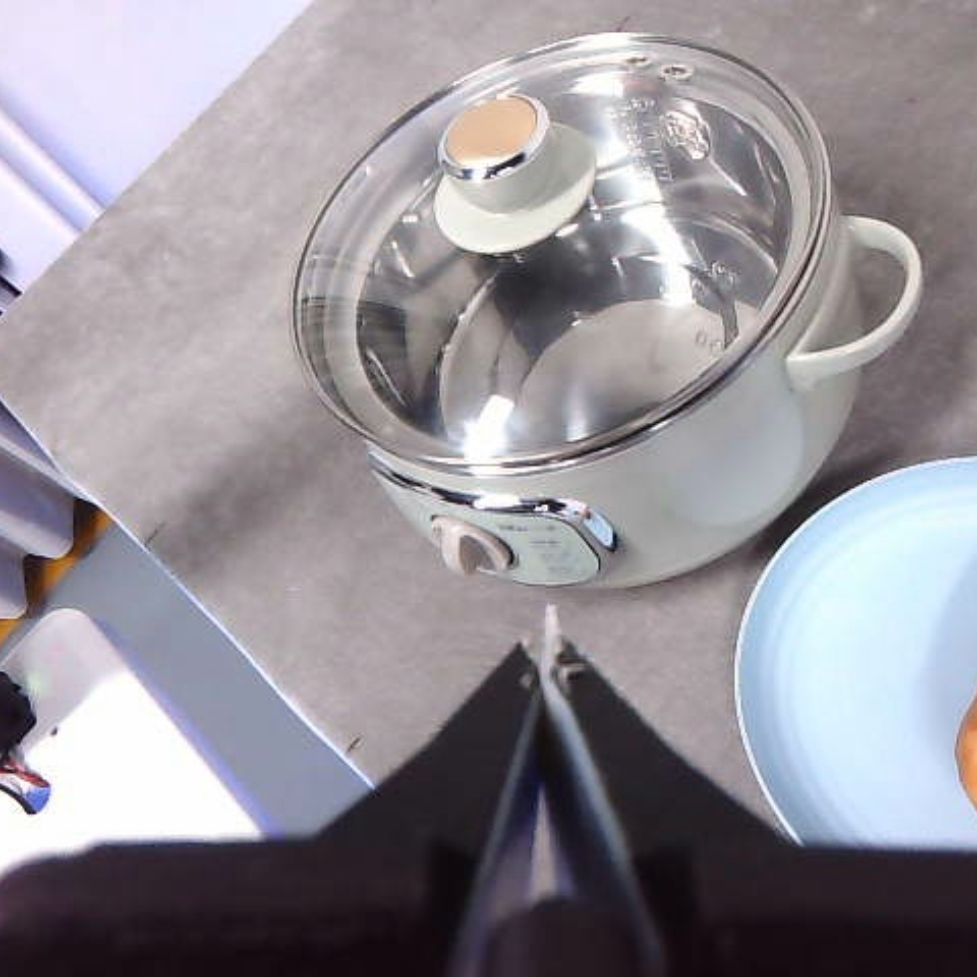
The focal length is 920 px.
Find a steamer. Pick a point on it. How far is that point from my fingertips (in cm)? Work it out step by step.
Where the fingertips would meet: at (544, 662), depth ≈ 13.4 cm
Steamer: at (754, 440), depth ≈ 36.6 cm
Forward = object depth - fingertip depth = 36.6 - 13.4 = 23.2 cm
Right of the fingertips ≈ 8.3 cm
Down from the fingertips ≈ -4.4 cm
Straight-line distance = √(forward² + right² + down²) = √(23.2² + 8.3² + (-4.4)²) = 25.0 cm
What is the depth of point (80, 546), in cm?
161.2
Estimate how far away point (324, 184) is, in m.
0.696
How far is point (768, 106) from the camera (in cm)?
39.8
